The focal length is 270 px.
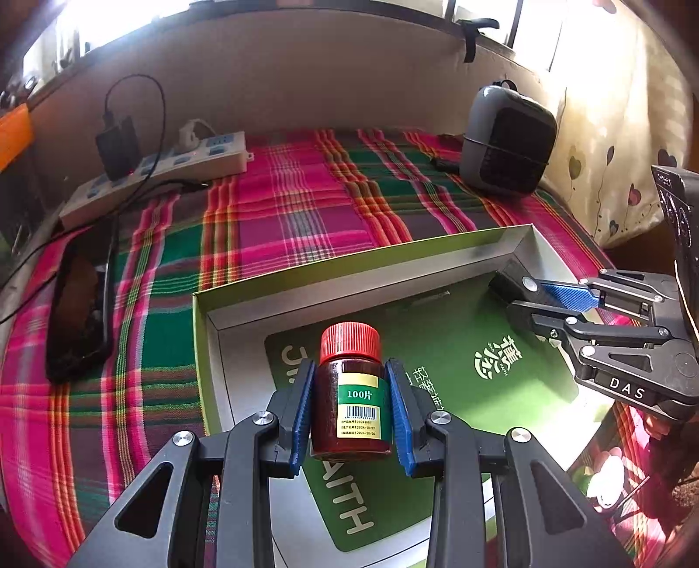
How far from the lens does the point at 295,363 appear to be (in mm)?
132

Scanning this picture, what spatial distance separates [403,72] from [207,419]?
1.452 ft

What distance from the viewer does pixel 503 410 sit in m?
0.124

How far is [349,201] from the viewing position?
22.2 centimetres

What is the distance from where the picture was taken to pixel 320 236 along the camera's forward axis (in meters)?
0.192

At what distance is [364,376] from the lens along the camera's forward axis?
0.095 metres

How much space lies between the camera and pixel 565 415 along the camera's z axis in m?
0.121

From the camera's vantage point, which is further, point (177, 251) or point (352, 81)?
point (352, 81)

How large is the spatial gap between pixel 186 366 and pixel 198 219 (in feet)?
0.421

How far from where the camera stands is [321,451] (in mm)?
82

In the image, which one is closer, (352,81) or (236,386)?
(236,386)

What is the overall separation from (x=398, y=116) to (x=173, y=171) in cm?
32.8

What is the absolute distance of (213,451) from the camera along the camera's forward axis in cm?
6.3

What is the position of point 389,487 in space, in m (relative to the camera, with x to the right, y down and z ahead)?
(0.018, 0.086, 0.098)

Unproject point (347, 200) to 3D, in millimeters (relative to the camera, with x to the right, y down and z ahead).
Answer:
(-1, -84, 223)

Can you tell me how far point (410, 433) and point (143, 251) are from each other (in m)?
0.221

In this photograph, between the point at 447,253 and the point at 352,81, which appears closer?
the point at 447,253
